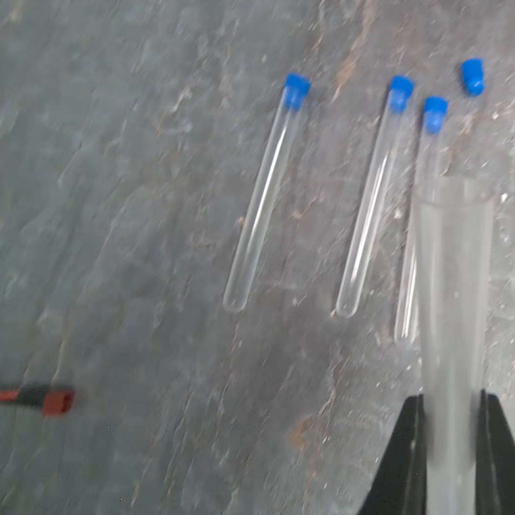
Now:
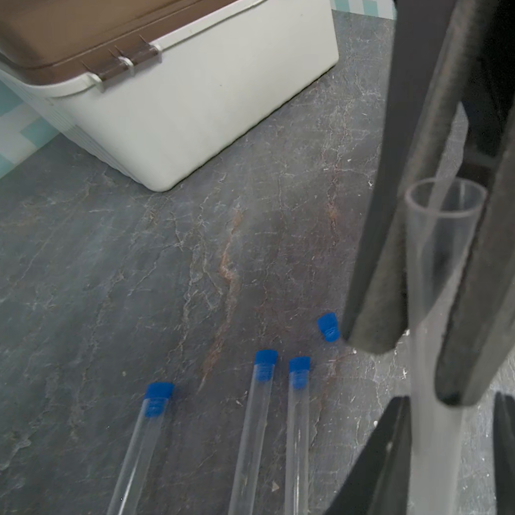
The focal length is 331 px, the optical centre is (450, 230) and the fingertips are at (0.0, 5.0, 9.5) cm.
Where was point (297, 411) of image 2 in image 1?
[427, 154]
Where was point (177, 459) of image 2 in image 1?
[313, 156]
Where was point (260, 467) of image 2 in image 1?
[386, 193]
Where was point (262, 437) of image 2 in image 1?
[390, 167]
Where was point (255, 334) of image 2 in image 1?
[391, 61]
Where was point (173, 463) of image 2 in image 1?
[309, 158]
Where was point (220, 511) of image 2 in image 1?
[349, 214]
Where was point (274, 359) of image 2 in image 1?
[409, 94]
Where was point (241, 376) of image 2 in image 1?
[373, 100]
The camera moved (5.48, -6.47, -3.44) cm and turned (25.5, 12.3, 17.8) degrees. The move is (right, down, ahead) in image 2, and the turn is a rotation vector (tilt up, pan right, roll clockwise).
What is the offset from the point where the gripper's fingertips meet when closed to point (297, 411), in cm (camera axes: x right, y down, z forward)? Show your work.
Match in image 1: (427, 154)
Lens distortion: small, but non-square pixels can throw off triangulation
Depth ≈ 25.9 cm
Right of the camera ≈ -12.0 cm
Down from the camera ≈ 13.3 cm
From the fingertips = (right, down, depth) − fingertips = (-12.0, 13.3, 25.9) − (0.0, 5.0, 9.5) = (-12.0, 8.3, 16.4) cm
Between the fingers? no
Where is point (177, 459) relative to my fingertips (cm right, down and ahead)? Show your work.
Match in image 1: (313, 156)
Lens distortion: small, but non-square pixels can throw off triangulation
Depth ≈ 23.9 cm
Right of the camera ≈ -19.8 cm
Down from the camera ≈ 15.6 cm
From the fingertips = (right, down, depth) − fingertips = (-19.8, 15.6, 23.9) − (0.0, 5.0, 9.5) = (-19.8, 10.6, 14.4) cm
Between the fingers? no
